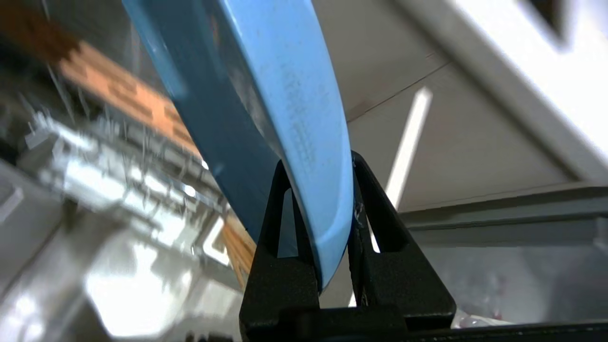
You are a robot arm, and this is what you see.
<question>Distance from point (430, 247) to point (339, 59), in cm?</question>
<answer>approx. 57 cm</answer>
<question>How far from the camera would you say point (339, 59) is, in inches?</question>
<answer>approx. 19 in</answer>
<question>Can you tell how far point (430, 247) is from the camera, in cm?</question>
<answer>approx. 81 cm</answer>
